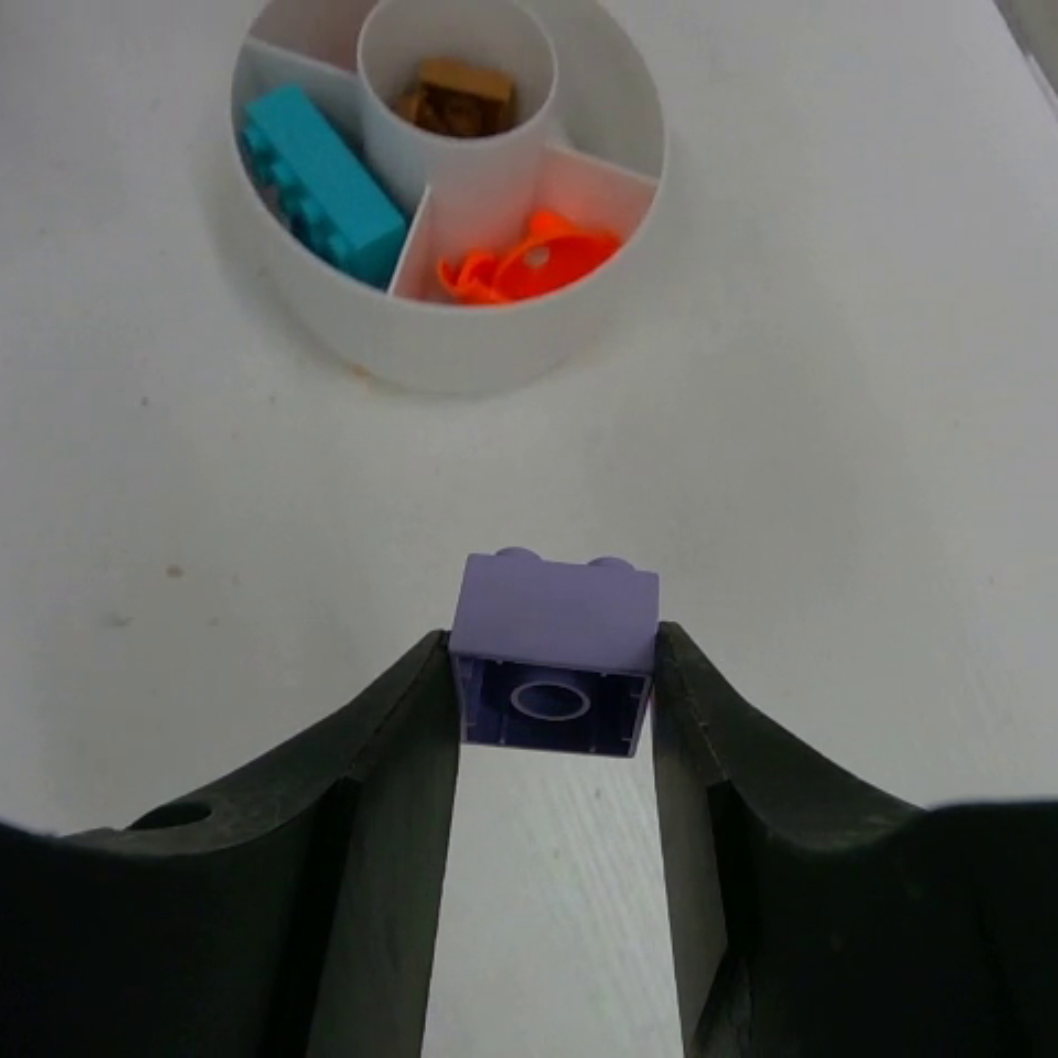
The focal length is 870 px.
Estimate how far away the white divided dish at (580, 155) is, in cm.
28.5
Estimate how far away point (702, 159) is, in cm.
41.8
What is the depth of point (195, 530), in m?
0.34
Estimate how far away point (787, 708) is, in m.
0.36
